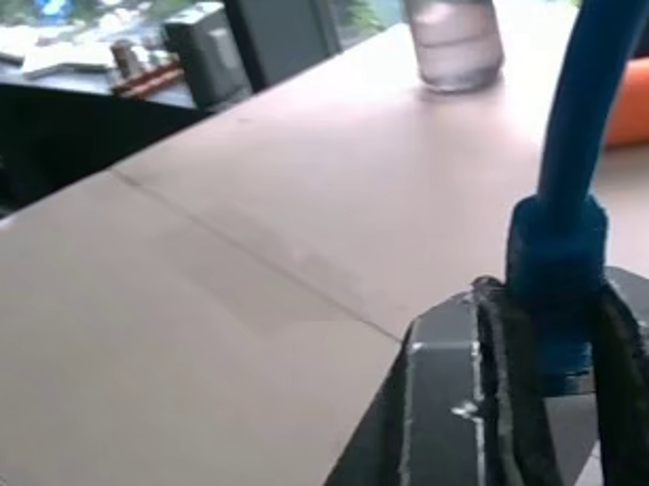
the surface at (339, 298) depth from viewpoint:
45 cm.
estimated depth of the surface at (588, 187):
9 cm.
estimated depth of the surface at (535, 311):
9 cm.
